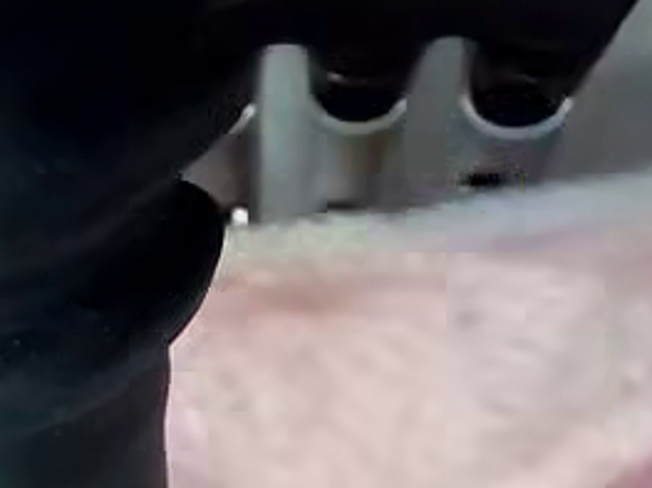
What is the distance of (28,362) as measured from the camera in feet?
0.187

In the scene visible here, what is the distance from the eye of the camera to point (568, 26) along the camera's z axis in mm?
115

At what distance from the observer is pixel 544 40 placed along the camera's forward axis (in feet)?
0.387

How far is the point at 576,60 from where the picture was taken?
0.125 metres
